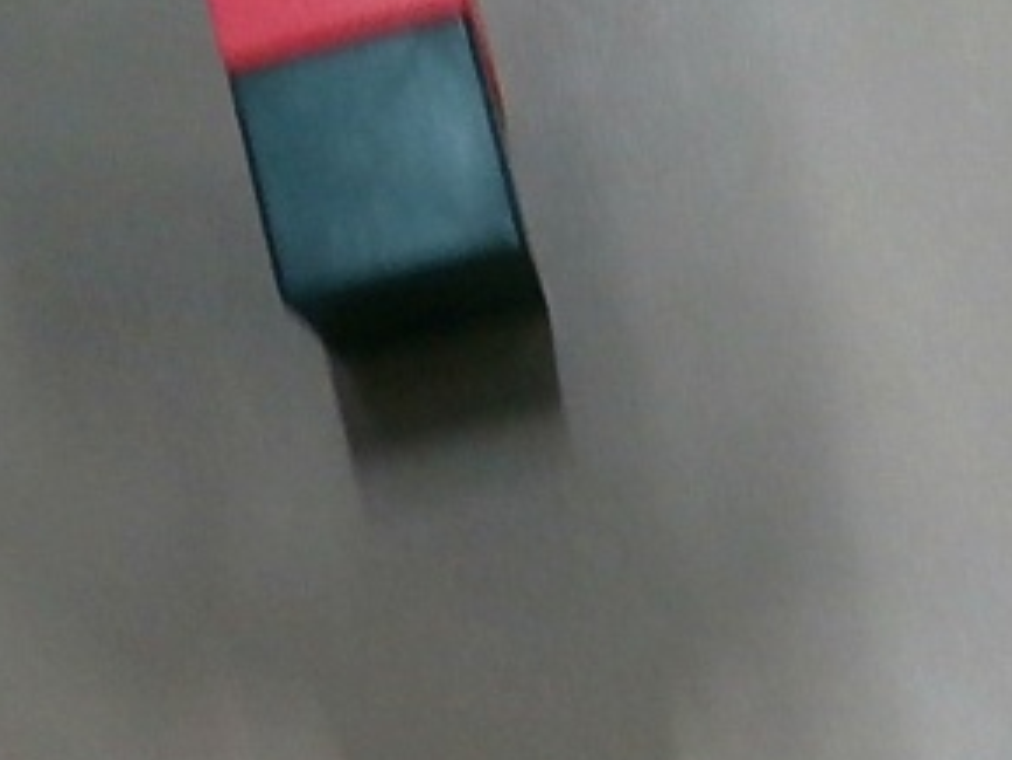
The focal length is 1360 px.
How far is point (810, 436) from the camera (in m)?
0.219
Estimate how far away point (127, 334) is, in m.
0.219
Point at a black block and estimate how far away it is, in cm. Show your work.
Position in the image: (379, 162)
Opposite edges: (349, 48), (420, 326)
Span in pixels = √((420 − 349)² + (326 − 48)²) = 287 px
True span ≈ 4.0 cm
Depth = focal length × true span ÷ span in pixels = 1360 × 4.0 ÷ 287 = 19.0 cm
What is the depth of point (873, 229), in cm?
22.0
